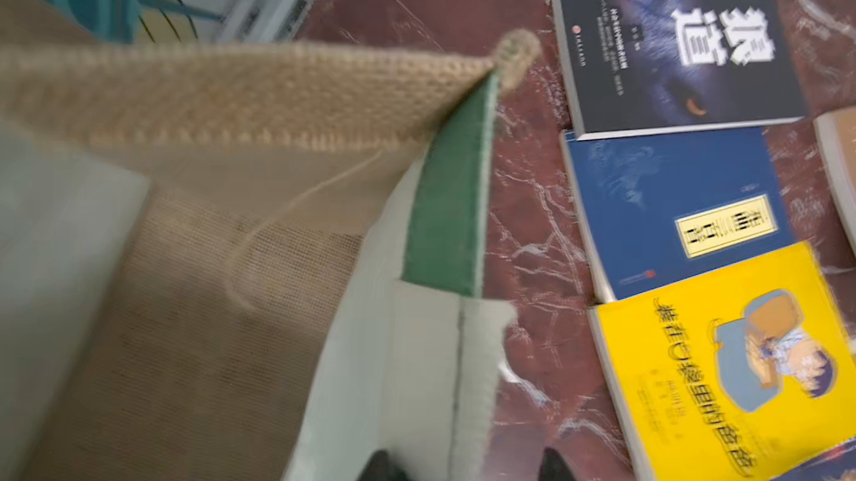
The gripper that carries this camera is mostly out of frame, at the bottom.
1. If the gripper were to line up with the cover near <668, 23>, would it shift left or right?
Right, I think.
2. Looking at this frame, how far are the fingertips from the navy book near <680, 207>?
Approximately 0.306 meters.
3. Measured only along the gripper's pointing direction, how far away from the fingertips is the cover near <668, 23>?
0.314 meters ahead.
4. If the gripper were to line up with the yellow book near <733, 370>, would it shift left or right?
Right, that's it.
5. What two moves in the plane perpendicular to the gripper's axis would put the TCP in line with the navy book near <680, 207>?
Shift 0.176 meters to the right and 0.046 meters down.
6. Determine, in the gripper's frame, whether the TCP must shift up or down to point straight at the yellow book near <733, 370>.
The gripper should go down.
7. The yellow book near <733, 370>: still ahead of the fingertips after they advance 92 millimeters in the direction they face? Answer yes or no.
Yes.
